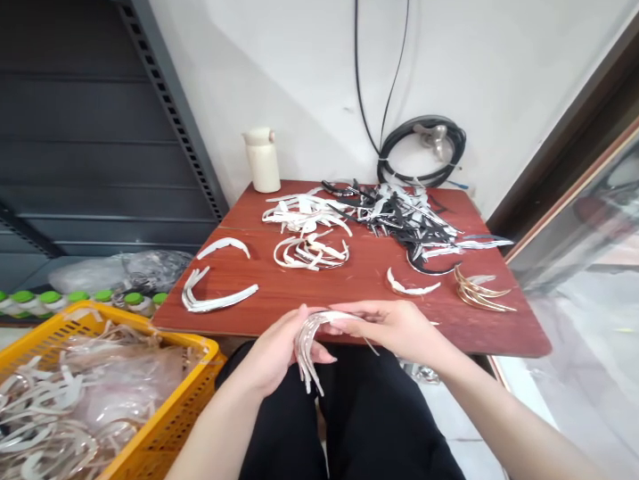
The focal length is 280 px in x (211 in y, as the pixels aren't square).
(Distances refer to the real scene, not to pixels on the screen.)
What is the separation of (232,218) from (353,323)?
1.514ft

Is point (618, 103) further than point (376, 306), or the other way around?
point (618, 103)

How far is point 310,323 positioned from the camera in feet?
1.03

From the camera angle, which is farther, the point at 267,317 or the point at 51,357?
the point at 51,357

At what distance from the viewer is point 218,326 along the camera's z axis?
39.1 cm

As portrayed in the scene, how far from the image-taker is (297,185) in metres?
0.78

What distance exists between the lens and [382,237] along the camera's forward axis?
57.8 centimetres

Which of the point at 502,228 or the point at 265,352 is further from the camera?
the point at 502,228

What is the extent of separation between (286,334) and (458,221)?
21.00 inches

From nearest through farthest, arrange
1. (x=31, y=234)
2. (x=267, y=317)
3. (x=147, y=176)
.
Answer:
1. (x=267, y=317)
2. (x=147, y=176)
3. (x=31, y=234)

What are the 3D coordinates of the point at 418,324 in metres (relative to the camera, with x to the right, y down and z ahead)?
(0.099, 0.112, 0.267)

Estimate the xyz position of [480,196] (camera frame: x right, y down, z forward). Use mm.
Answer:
(458, -163, 795)

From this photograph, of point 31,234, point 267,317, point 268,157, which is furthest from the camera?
point 31,234

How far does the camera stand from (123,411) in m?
0.55

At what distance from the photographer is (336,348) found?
0.40 meters

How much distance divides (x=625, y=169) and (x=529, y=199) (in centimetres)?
26.0

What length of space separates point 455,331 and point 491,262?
0.23 meters

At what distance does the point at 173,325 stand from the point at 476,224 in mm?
643

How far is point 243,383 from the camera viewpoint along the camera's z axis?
0.25 meters

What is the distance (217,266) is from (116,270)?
68.3cm

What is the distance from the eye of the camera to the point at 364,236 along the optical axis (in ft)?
1.90

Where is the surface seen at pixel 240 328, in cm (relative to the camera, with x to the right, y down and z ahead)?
(-11.0, 16.5, 38.5)

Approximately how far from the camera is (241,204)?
70.2 cm
